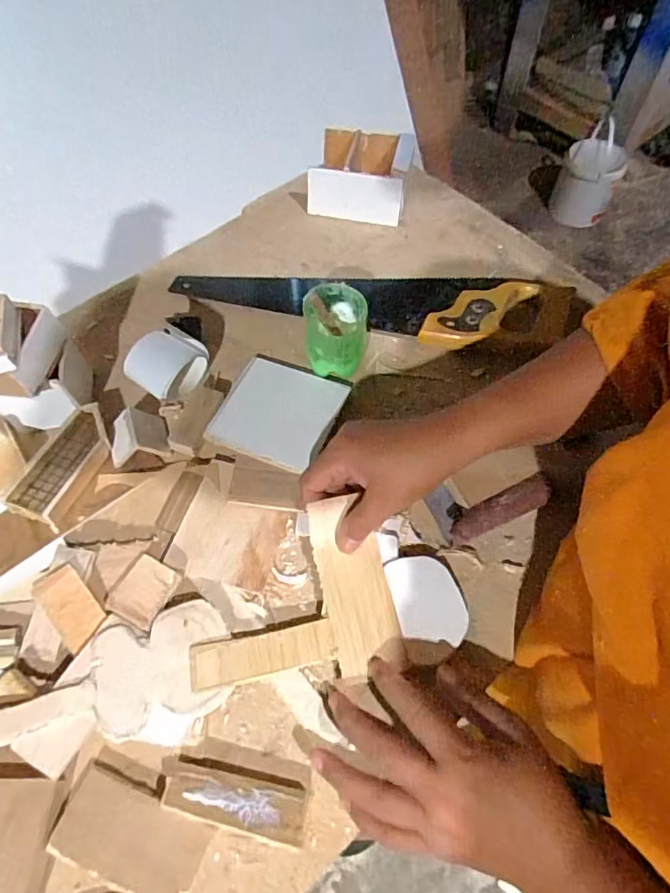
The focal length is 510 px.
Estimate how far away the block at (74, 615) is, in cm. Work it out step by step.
Edge pixels: (45, 574), (91, 639)
Physical span ≈ 5.8 cm
Span in pixels = sqrt((91 - 45)^2 + (639 - 574)^2) = 80 px
Depth = focal length * physical span / span in pixels = 510 * 5.8 / 80 = 37.0 cm
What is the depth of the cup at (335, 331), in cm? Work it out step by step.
Edge pixels: (334, 282), (336, 378)
Physical span ≈ 8.9 cm
Span in pixels = sqrt((336 - 334)^2 + (378 - 282)^2) = 96 px
Depth = focal length * physical span / span in pixels = 510 * 8.9 / 96 = 47.3 cm
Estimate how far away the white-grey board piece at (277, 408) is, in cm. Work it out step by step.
Edge pixels: (225, 396), (330, 432)
Physical span ≈ 10.2 cm
Span in pixels = sqrt((330 - 225)^2 + (432 - 396)^2) = 111 px
Depth = focal length * physical span / span in pixels = 510 * 10.2 / 111 = 46.9 cm
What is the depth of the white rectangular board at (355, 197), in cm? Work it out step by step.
Edge pixels: (306, 191), (403, 203)
Physical span ≈ 11.4 cm
Span in pixels = sqrt((403 - 306)^2 + (203 - 191)^2) = 98 px
Depth = focal length * physical span / span in pixels = 510 * 11.4 / 98 = 59.3 cm
